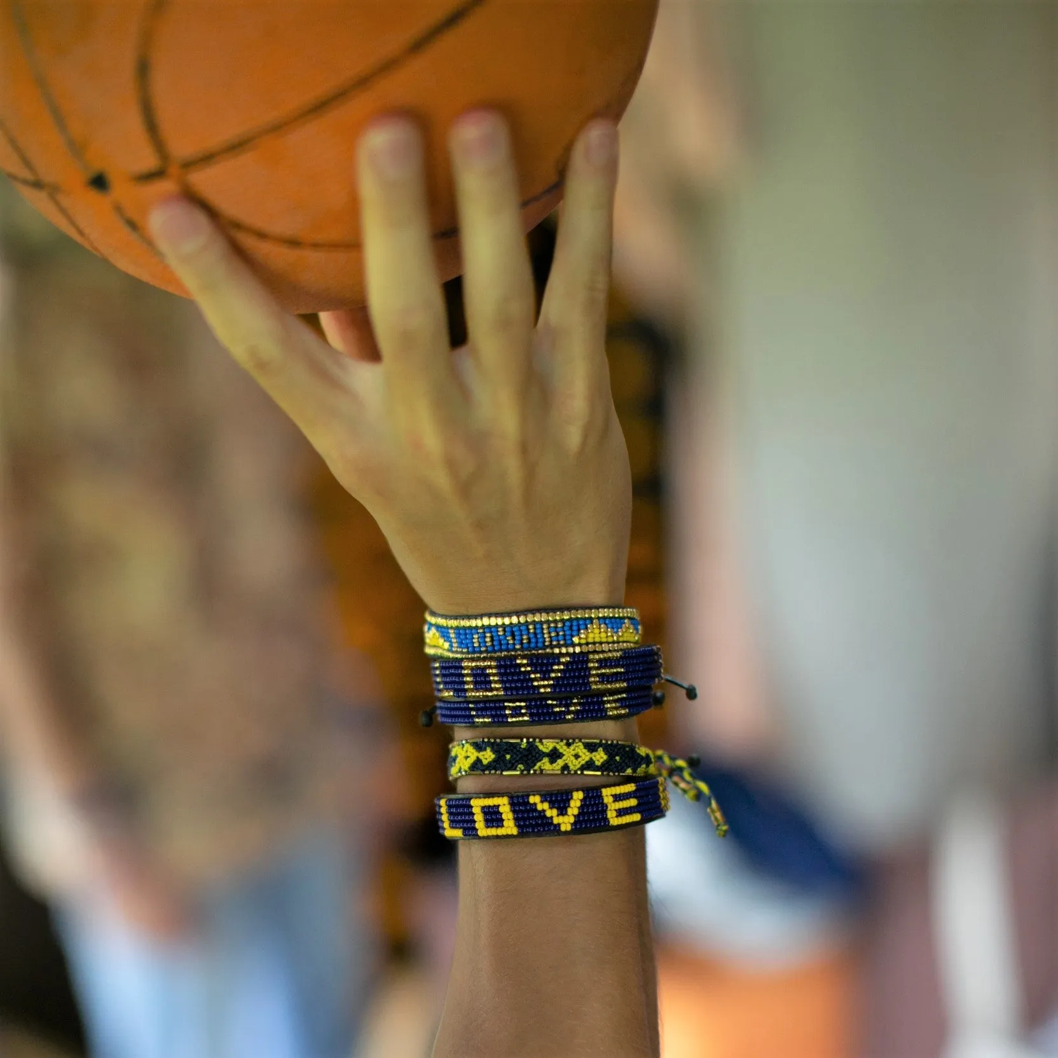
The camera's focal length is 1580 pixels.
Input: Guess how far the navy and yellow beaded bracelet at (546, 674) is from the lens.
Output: 42.9 centimeters
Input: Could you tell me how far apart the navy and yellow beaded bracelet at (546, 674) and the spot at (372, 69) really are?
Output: 16.6 centimeters
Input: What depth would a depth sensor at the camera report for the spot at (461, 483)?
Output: 41.1 centimeters
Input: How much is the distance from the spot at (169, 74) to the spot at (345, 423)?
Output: 10.4 centimeters
